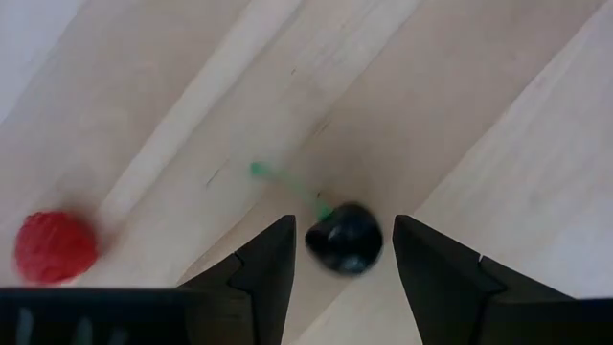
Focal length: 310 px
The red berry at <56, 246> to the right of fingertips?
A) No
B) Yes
A)
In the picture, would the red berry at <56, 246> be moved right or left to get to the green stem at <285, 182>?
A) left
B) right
B)
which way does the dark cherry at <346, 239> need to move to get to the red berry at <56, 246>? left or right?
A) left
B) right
A)
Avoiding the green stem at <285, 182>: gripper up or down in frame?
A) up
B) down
B)
